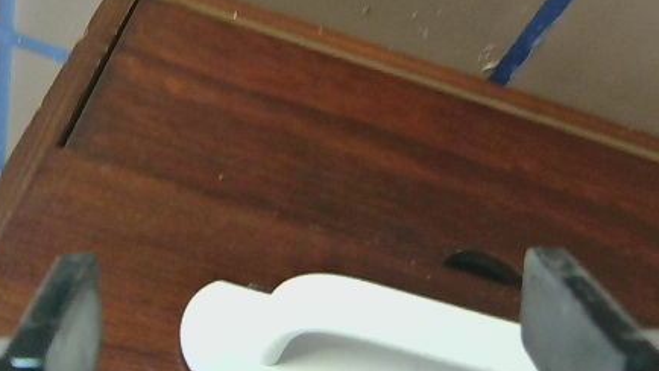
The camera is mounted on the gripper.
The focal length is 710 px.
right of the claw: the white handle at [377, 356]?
yes

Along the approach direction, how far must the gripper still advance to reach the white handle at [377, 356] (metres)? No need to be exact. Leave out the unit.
0.03

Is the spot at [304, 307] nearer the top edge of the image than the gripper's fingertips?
no

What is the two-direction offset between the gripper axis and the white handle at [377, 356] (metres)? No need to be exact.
right: 0.02, then down: 0.04

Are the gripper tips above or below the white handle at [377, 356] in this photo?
above

